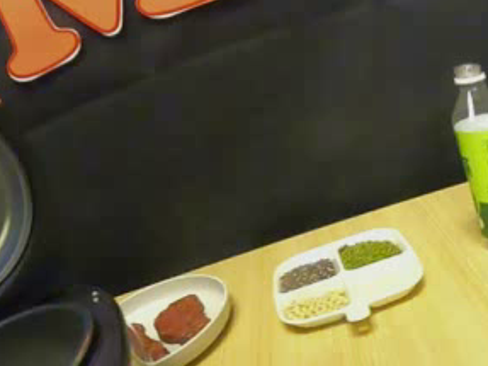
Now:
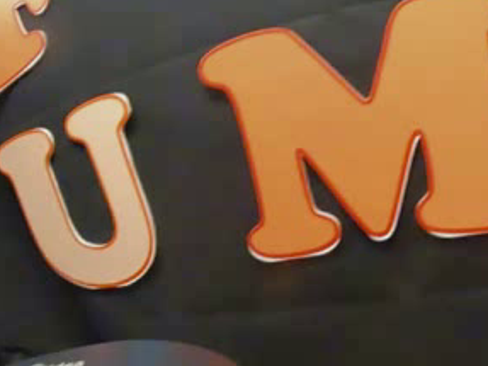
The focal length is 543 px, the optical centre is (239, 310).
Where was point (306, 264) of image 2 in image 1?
[59, 74]
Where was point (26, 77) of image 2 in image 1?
out of view
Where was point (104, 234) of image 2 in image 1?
out of view
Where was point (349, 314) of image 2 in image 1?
[104, 109]
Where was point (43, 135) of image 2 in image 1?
out of view
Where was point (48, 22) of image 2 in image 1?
out of view
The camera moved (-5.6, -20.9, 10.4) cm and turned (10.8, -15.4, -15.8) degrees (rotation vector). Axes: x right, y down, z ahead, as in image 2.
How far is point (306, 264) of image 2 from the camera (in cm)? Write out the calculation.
Match in image 1: (59, 74)
Lens distortion: too large to triangulate
Depth: about 69.8 cm
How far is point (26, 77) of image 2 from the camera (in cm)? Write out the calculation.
Match in image 1: out of view, so can't triangulate
Depth: about 77.2 cm
